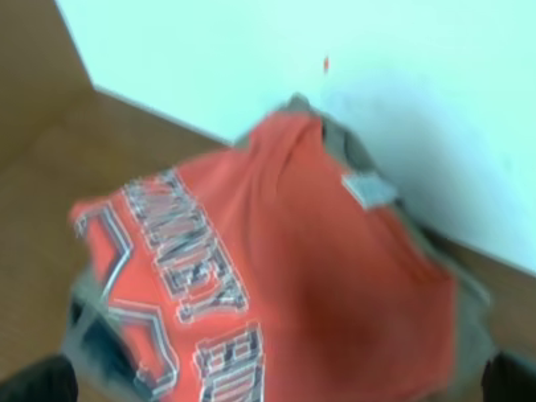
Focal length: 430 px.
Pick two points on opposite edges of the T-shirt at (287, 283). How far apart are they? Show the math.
Physical size ≈ 22.2 cm
Edges: (133, 355), (404, 230)
Size in the image = √((404 - 133)² + (355 - 230)²) = 298 px
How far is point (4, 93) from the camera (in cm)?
49.7
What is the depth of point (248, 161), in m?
0.361
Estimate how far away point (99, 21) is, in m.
0.499
